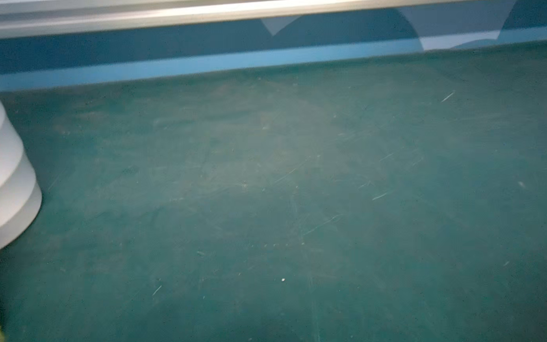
Operator: Say whether point (108, 263) is located less than 8.5 cm from the camera that shot this.
Robot: no
Operator: Say whether point (48, 106) is located less than 40 cm from the camera that shot this.
Robot: yes
Operator: Say whether point (375, 276) is located less than 8.1 cm from the camera that shot this.
Robot: no
Operator: Say whether point (542, 229) is located less than 40 cm from the camera that shot this.
Robot: yes
Operator: Say whether point (191, 234) is located less than 14 cm from the camera that shot this.
Robot: no
Operator: Say whether point (257, 209) is located less than 50 cm from the camera that shot this.
Robot: yes
Operator: i need the depth for point (331, 190)
Robot: approx. 22.0 cm
